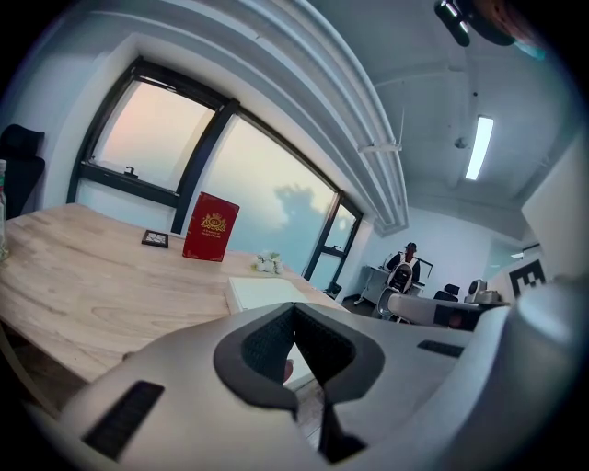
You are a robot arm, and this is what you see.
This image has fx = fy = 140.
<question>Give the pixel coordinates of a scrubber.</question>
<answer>Scrubber not visible</answer>
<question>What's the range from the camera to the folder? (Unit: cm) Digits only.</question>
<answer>37.5</answer>
